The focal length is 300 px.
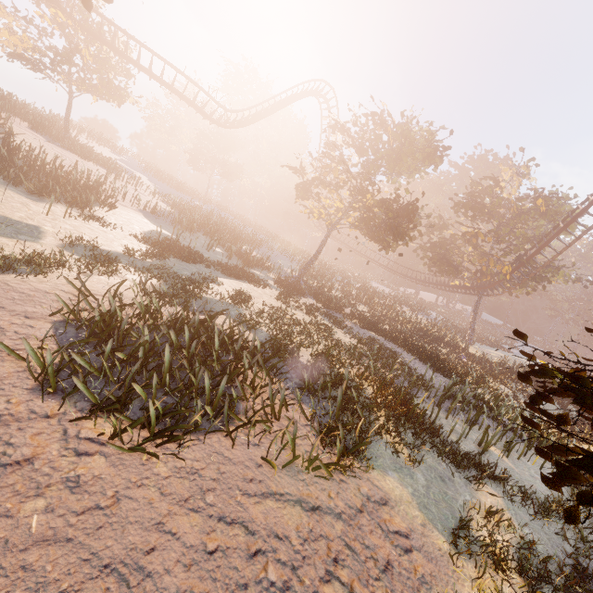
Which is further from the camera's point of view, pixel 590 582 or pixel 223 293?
pixel 223 293

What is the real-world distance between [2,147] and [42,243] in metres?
10.1

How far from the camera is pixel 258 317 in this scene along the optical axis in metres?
12.7

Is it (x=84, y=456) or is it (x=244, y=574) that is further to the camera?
(x=84, y=456)

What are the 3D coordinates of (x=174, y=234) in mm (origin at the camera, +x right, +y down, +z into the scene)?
(-8084, -4088, 19672)

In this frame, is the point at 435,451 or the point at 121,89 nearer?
the point at 435,451

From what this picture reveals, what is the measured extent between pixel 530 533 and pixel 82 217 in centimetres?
1903

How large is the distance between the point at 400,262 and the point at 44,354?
80.2 meters

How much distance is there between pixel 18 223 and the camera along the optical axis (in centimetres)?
1045

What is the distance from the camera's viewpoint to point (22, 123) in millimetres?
23781

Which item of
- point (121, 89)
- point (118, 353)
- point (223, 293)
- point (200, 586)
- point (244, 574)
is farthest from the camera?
point (121, 89)

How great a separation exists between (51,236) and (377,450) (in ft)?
42.0

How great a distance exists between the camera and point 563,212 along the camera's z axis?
30.8 m

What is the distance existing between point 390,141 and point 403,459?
71.1ft

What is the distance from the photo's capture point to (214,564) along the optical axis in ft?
10.9

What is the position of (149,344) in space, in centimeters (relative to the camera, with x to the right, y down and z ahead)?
(-333, 108, 672)

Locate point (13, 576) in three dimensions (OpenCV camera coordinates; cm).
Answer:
(-244, 241, 255)

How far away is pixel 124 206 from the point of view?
1964 cm

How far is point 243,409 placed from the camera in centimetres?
623

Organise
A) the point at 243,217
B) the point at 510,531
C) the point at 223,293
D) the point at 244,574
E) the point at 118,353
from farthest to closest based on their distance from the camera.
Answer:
the point at 243,217
the point at 223,293
the point at 510,531
the point at 118,353
the point at 244,574

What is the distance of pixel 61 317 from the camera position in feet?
21.7

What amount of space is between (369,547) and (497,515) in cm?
382

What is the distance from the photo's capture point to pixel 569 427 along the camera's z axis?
19641 millimetres
